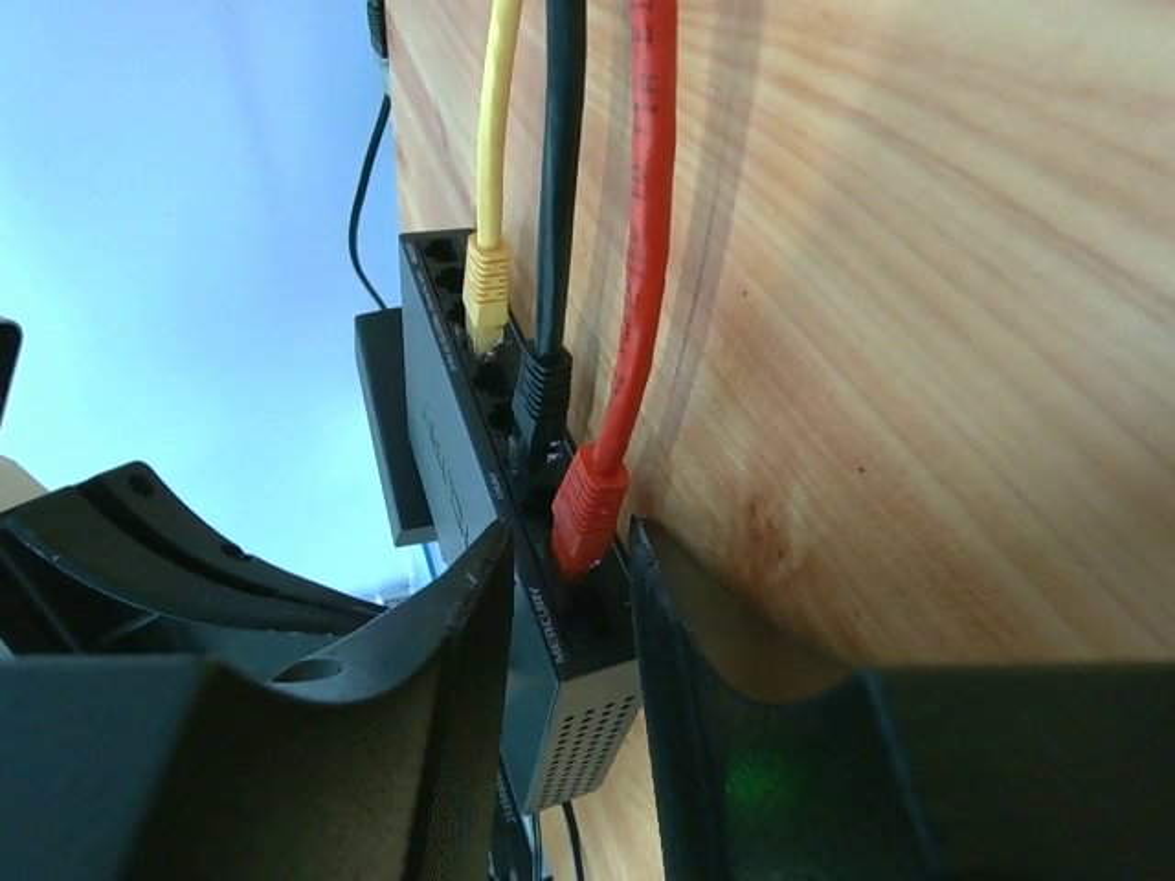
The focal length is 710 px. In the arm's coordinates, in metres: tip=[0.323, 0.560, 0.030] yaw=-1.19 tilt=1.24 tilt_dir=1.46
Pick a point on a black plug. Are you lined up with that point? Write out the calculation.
Black plug: at (540, 402)
Where the gripper would land, going straight down: (574, 534)
Offset right in the picture ≈ -0.018 m
Offset up in the picture ≈ 0.023 m
Picture right, in the arm's axes = (cos(yaw), sin(yaw)) = (cos(-1.19), sin(-1.19)) = (0.372, -0.928)
Picture up, in the arm's axes = (-sin(yaw), cos(yaw)) = (0.928, 0.372)
Move = offset right * picture right + offset up * picture up = -0.018 * (0.372, -0.928) + 0.023 * (0.928, 0.372) = (0.015, 0.025) m
Target = tip + move = (0.323, 0.560) + (0.015, 0.025) = (0.338, 0.585) m
Distance to move = sqrt(0.015^2 + 0.025^2) = 0.029 m
Lined up (within 0.02 m)? 0.029 >= 0.02, so no
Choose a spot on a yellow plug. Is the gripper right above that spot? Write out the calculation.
Yellow plug: at (487, 265)
Where the gripper would land, going straight down: (574, 534)
Offset right in the picture ≈ -0.056 m
Offset up in the picture ≈ 0.047 m
Picture right, in the arm's axes = (cos(yaw), sin(yaw)) = (cos(-1.19), sin(-1.19)) = (0.372, -0.928)
Picture up, in the arm's axes = (-sin(yaw), cos(yaw)) = (0.928, 0.372)
Move = offset right * picture right + offset up * picture up = -0.056 * (0.372, -0.928) + 0.047 * (0.928, 0.372) = (0.023, 0.069) m
Target = tip + move = (0.323, 0.560) + (0.023, 0.069) = (0.346, 0.629) m
Distance to move = sqrt(0.023^2 + 0.069^2) = 0.073 m
Lined up (within 0.02 m)? 0.073 >= 0.02, so no
